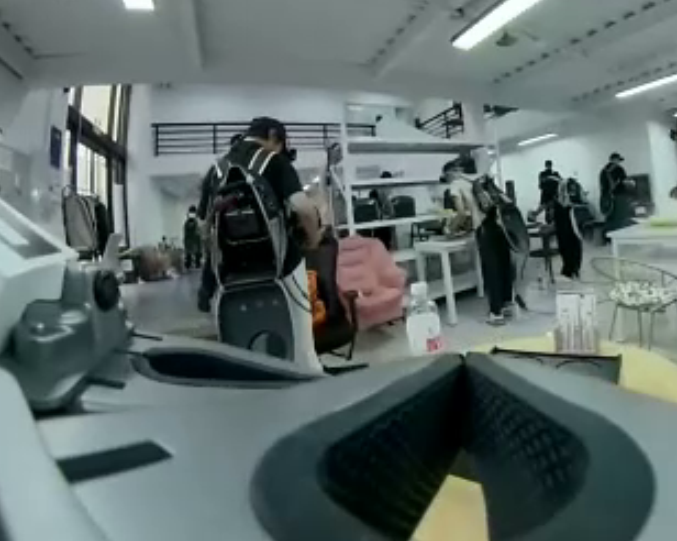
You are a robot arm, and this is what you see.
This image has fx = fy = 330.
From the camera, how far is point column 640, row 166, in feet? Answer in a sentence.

It's roughly 10.0 feet from the lens.

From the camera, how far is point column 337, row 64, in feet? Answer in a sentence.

It's roughly 11.6 feet from the lens.

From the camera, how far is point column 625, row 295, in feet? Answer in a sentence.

It's roughly 4.5 feet from the lens.

